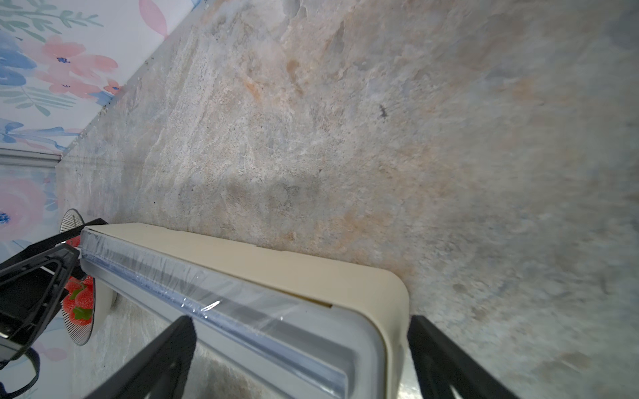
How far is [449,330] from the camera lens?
129 millimetres

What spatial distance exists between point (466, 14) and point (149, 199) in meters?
0.363

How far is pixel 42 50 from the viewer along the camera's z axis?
0.278 meters

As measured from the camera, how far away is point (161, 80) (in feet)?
0.900

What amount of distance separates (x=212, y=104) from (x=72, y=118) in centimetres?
43.9

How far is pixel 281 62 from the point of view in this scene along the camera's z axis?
183 millimetres

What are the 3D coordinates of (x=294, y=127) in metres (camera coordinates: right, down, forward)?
(-0.021, -0.053, 0.178)

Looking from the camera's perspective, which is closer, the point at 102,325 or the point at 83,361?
the point at 102,325

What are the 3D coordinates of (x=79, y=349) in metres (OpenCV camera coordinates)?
(-0.516, 0.301, 0.451)

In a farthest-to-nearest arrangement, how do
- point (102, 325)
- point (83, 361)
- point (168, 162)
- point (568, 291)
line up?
1. point (83, 361)
2. point (102, 325)
3. point (168, 162)
4. point (568, 291)

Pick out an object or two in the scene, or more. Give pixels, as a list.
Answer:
- plastic wrap [165, 273]

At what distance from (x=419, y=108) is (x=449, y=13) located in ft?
0.157

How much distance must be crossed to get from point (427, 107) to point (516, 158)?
49 millimetres

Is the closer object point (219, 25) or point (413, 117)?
point (413, 117)

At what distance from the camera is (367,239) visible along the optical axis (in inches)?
5.93

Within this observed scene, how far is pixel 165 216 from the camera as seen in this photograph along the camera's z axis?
10.70 inches

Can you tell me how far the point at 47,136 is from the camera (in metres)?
0.469

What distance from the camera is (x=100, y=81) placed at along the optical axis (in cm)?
34.7
